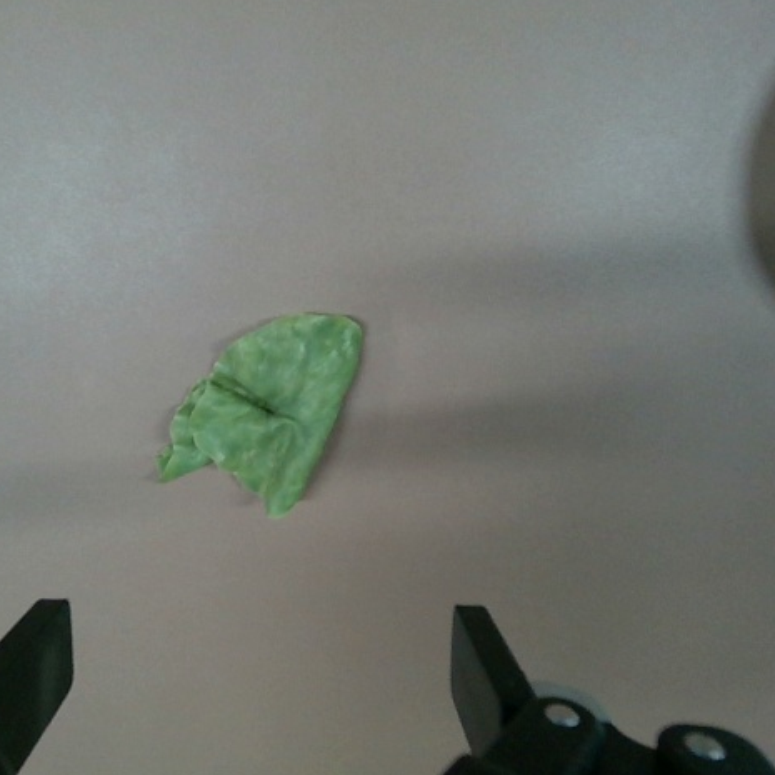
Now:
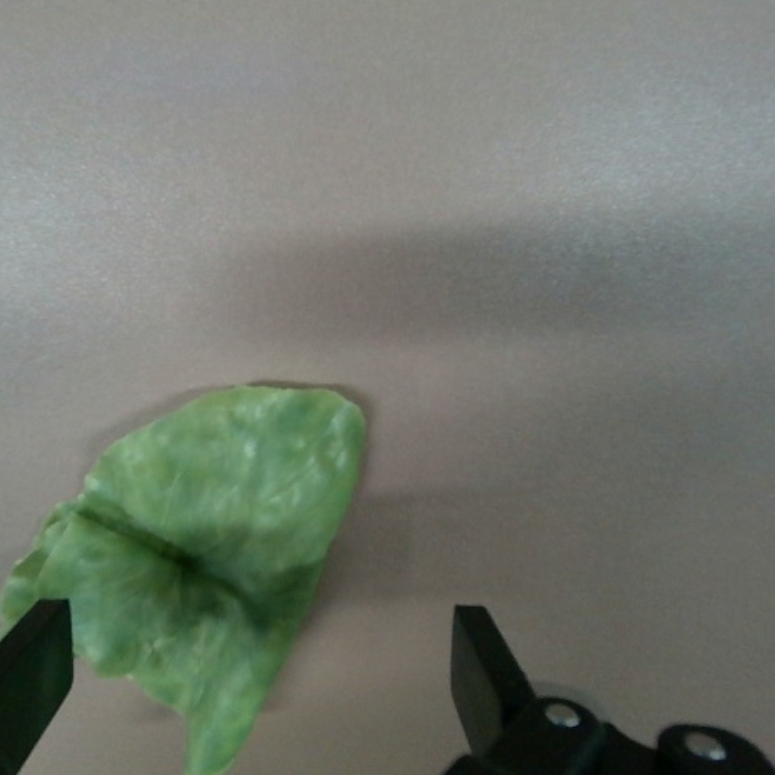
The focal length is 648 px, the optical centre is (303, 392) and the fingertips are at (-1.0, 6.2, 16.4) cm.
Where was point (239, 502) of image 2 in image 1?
[296, 373]
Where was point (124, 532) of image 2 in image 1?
[235, 392]
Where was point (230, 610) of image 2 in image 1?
[291, 430]
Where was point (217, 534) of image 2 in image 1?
[284, 390]
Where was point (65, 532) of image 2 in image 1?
[204, 393]
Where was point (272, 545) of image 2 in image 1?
[313, 395]
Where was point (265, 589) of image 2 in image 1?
[309, 418]
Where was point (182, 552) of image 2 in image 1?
[266, 402]
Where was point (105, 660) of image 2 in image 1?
[225, 460]
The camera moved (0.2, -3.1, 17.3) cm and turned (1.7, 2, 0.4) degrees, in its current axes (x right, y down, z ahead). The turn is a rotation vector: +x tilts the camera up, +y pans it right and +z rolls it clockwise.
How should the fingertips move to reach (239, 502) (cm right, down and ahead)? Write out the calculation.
In image 1: (296, 373)
Lens distortion: small
Without the rotation = (296, 373) rotated by (-1.7, -2, -0.4) degrees = (273, 392)
Parallax in y = 392 - 502 = -110 px
Pixels from centre = 392 - 392 = 0 px
Depth = (focal length * move down - pixels from centre * move ahead) / parallax = (648 * (-3.1) - 0 * 17.3) / (-110) = (-2008.8 - 0) / (-110) = -2008.8 / (-110) = 18.3 cm
Right of the camera = (x - centre x) * depth / focal length = (239 - 303) * 18.3 / 648 = -1.8 cm
Down from the camera = (y - centre y) * depth / focal length = (502 - 392) * 18.3 / 648 = 3.1 cm
From the fingertips = (right, down, depth) - fingertips = (-1.8, 3.1, 18.3) - (-1.0, 6.2, 16.4) = (-0.8, -3.1, 1.9) cm
Between the fingers? no
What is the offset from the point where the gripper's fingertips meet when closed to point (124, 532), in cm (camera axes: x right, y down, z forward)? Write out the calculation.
In image 1: (235, 392)
Lens distortion: small
Without the rotation = (235, 392) rotated by (-1.7, -2, -0.4) degrees = (212, 412)
Parallax in y = 412 - 532 = -120 px
Pixels from centre = 412 - 392 = 20 px
Depth = (focal length * move down - pixels from centre * move ahead) / parallax = (648 * (-3.1) - 20 * 17.3) / (-120) = (-2008.8 - 346) / (-120) = -2354.8 / (-120) = 19.6 cm
Right of the camera = (x - centre x) * depth / focal length = (124 - 303) * 19.6 / 648 = -5.4 cm
Down from the camera = (y - centre y) * depth / focal length = (532 - 392) * 19.6 / 648 = 4.2 cm
From the fingertips = (right, down, depth) - fingertips = (-5.4, 4.2, 19.6) - (-1.0, 6.2, 16.4) = (-4.4, -2.0, 3.2) cm
Between the fingers? no
